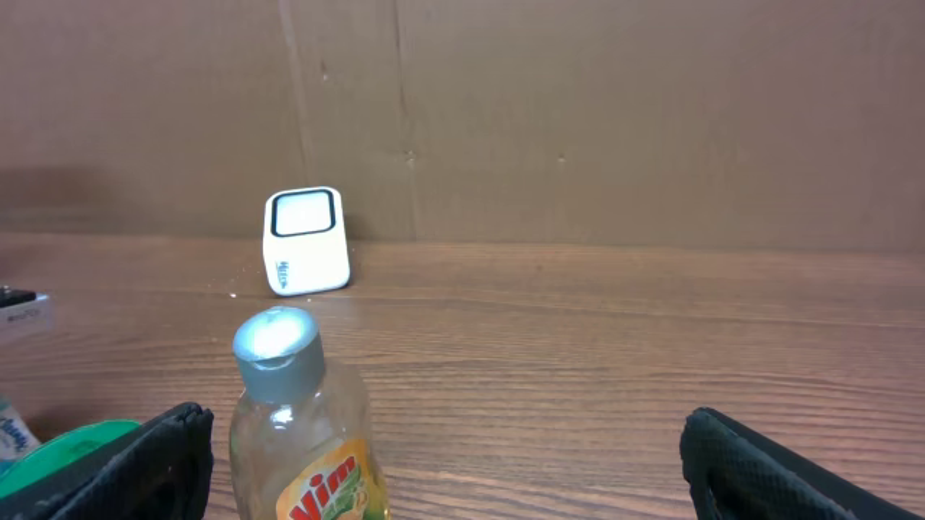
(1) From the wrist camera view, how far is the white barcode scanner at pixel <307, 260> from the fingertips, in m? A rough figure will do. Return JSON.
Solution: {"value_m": 0.45}
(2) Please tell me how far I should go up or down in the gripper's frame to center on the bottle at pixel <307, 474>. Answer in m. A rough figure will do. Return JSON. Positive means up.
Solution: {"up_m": -0.08}
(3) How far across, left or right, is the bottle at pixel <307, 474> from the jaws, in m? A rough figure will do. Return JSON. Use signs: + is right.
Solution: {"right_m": -0.06}
